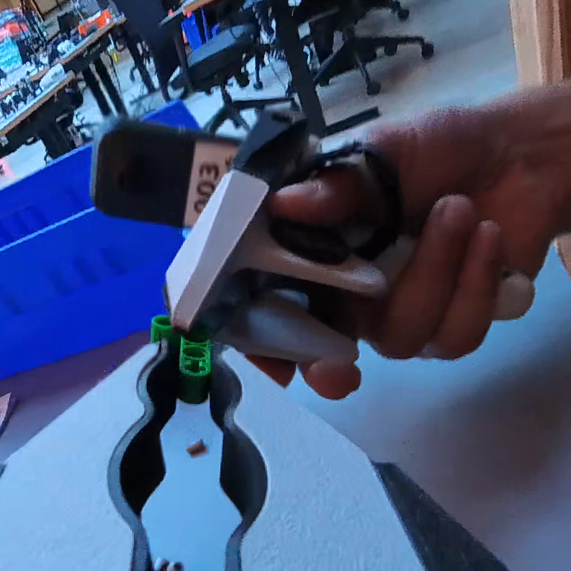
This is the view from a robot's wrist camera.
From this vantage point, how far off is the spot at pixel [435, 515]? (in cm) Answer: 8.5 centimetres
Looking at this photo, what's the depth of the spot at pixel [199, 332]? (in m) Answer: 0.147 metres
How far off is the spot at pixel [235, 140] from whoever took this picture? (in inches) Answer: 11.3 inches
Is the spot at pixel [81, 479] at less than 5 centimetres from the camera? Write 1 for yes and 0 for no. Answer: 0
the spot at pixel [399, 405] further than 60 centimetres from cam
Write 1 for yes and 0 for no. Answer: 0
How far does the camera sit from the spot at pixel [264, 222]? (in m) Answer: 0.187 metres
